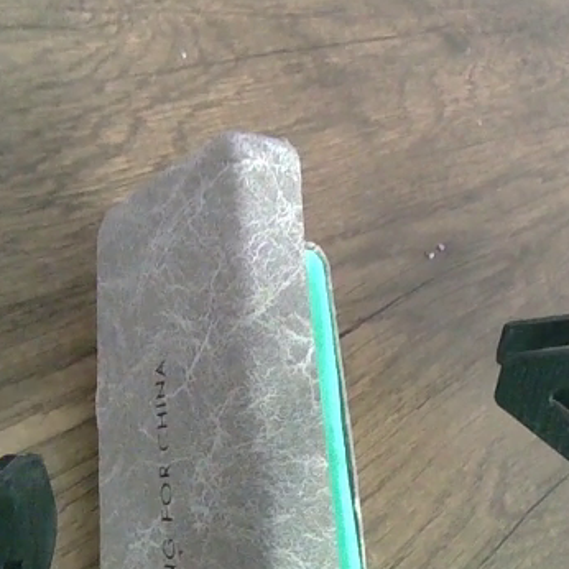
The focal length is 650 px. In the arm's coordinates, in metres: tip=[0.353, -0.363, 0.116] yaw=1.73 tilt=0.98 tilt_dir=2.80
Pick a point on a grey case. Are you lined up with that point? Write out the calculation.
Grey case: pixel (219, 550)
Spot straight below the gripper: (231, 495)
Gap right in the image ≈ 0.001 m
Gap up in the image ≈ -0.009 m
Image right, in the arm's axes = (cos(yaw), sin(yaw)) = (cos(1.73), sin(1.73)) = (-0.159, 0.987)
Image up, in the arm's axes = (-sin(yaw), cos(yaw)) = (-0.987, -0.159)
Move = gap right × image right + gap up × image up = 0.001 × (-0.159, 0.987) + (-0.009) × (-0.987, -0.159) = (0.009, 0.002) m
Goal = tip + move = (0.353, -0.363) + (0.009, 0.002) = (0.362, -0.361) m
Length of the move = √(0.009² + 0.002²) = 0.009 m
Lined up (within 0.02 m)? 0.009 < 0.02, so yes
